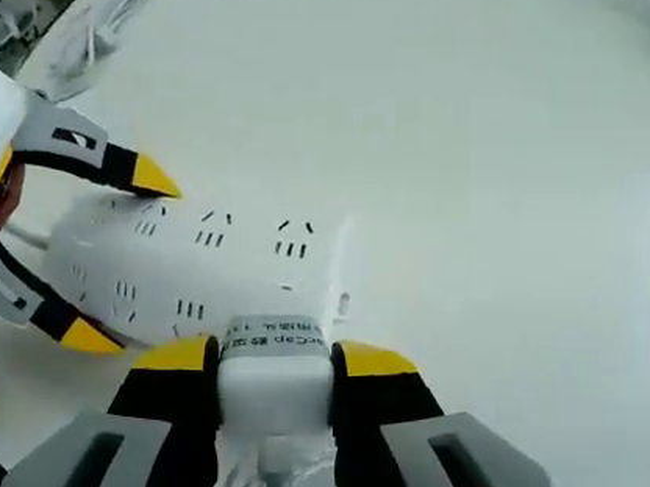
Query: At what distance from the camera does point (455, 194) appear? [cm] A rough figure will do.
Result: Maybe 19 cm.
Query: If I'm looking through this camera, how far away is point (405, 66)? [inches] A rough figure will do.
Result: 9 in from the camera.
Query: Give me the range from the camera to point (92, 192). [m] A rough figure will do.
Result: Somewhere near 0.22 m.
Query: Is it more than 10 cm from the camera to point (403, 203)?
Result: yes
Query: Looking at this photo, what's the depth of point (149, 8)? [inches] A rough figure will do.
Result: Close to 13 in.
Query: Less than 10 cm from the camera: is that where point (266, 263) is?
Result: no
